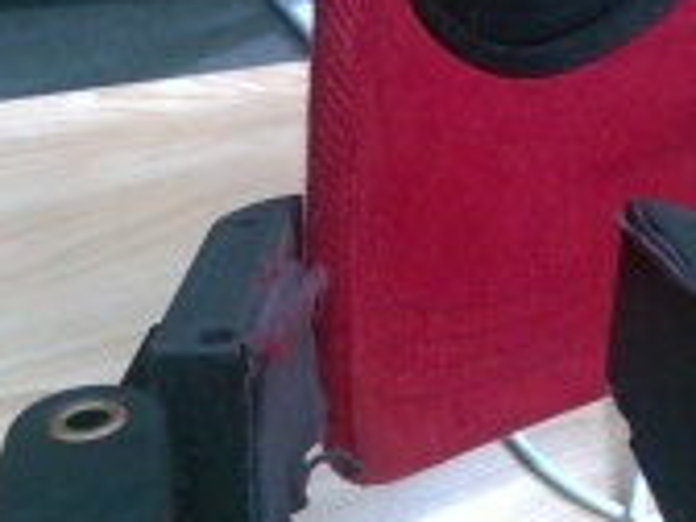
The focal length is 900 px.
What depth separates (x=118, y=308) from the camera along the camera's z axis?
0.362 meters

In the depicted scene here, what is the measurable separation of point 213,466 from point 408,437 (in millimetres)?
69

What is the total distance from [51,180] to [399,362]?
1.095 feet

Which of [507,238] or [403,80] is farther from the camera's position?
[507,238]

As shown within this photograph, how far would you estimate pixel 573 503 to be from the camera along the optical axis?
1.056ft

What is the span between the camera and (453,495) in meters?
0.316

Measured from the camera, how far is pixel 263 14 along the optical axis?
192.2 cm

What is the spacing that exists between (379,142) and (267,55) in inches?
68.68

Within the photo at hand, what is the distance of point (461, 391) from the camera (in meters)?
0.140

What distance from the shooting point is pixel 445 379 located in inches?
5.28

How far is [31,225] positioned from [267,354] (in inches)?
13.37

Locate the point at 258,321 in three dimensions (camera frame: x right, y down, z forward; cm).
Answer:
(-0.8, 0.5, 8.0)

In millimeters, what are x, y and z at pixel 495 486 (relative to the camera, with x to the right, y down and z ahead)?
(53, 81, 322)

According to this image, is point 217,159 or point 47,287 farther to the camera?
point 217,159

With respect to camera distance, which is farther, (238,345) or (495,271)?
(495,271)

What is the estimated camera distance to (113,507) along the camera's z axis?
0.063m

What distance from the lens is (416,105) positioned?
102mm

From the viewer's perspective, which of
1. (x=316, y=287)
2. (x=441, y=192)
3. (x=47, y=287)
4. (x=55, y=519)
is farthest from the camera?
(x=47, y=287)

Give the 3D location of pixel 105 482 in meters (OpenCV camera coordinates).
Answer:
(-0.017, 0.016, 0.065)

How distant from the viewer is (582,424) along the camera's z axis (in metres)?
0.352

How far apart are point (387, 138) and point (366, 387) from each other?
32 millimetres

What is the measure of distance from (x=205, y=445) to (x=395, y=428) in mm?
58

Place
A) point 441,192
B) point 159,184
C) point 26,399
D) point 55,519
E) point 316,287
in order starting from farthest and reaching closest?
point 159,184 → point 26,399 → point 441,192 → point 316,287 → point 55,519
